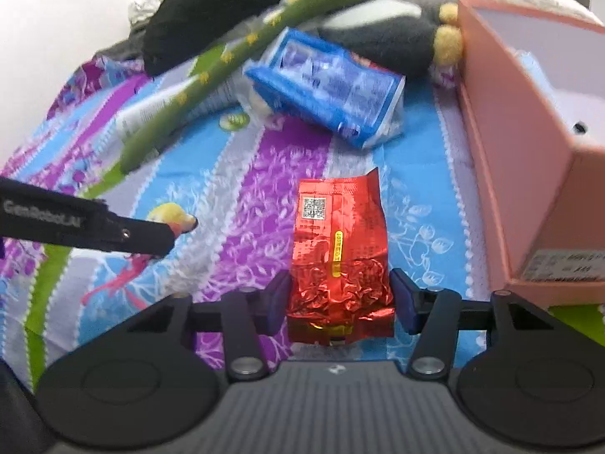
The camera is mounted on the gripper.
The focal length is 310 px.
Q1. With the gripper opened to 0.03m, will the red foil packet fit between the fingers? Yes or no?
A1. no

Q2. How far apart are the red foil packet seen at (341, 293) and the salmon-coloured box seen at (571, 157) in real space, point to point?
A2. around 0.110m

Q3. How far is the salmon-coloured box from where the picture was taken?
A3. around 0.089m

